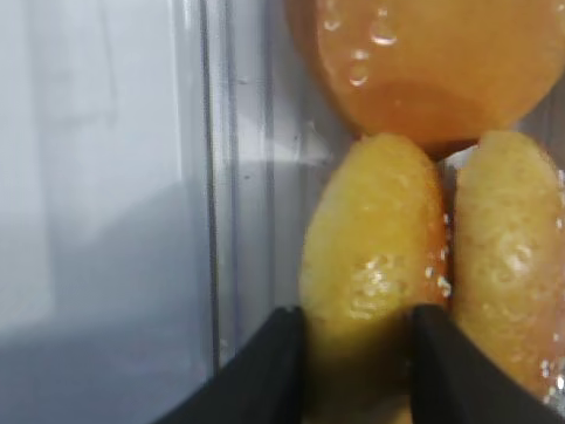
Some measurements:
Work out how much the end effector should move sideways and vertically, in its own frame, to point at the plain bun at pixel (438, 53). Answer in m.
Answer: Right by 0.024 metres and up by 0.059 metres
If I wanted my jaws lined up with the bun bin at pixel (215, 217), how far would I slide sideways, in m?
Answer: Left by 0.042 metres
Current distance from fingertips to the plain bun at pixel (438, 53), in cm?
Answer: 9.2 centimetres
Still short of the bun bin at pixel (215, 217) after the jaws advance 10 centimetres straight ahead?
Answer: No
